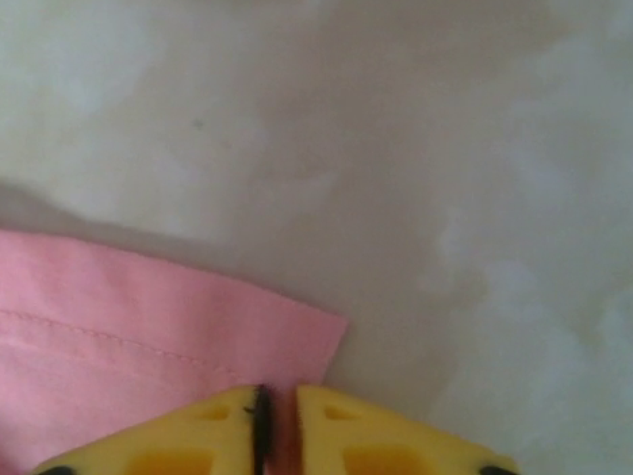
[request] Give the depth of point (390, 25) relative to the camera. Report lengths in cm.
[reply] Roughly 9 cm.
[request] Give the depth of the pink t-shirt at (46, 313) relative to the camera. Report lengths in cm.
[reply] Roughly 10 cm.
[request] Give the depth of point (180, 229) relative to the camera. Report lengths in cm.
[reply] Roughly 10 cm.
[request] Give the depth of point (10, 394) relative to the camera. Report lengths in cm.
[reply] Roughly 10 cm.
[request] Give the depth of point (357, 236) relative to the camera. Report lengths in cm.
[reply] Roughly 9 cm.
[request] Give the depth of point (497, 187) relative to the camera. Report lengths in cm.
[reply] Roughly 9 cm.
